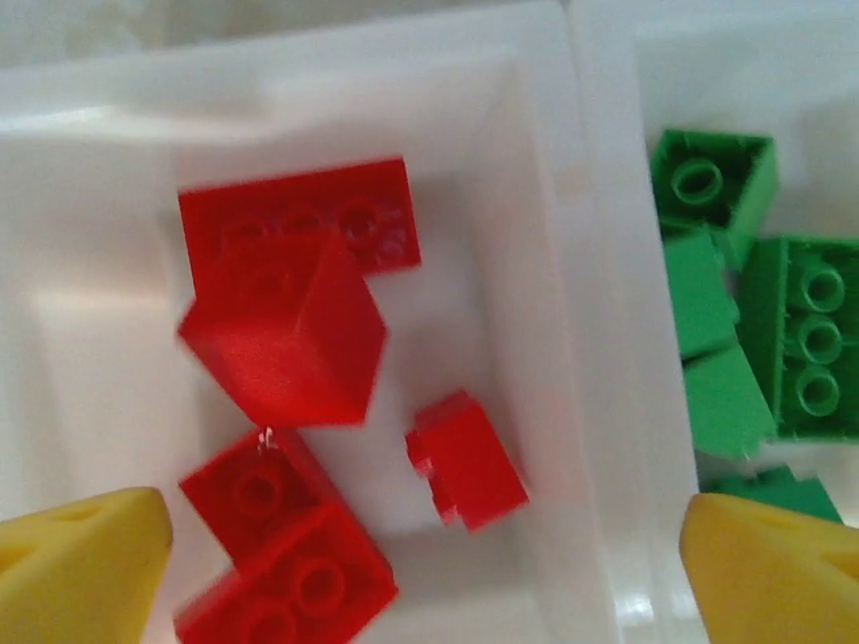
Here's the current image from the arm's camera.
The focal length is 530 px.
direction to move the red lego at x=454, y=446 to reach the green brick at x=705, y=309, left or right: right
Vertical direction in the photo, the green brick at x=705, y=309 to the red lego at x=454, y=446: down.
